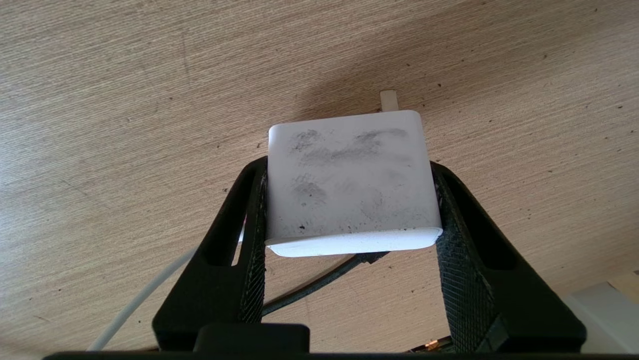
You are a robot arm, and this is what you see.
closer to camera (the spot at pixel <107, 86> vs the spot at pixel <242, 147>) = spot at pixel <107, 86>
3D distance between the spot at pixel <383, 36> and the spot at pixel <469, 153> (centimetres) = 7.4
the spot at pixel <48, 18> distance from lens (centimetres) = 8.8
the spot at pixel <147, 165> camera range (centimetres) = 11.8
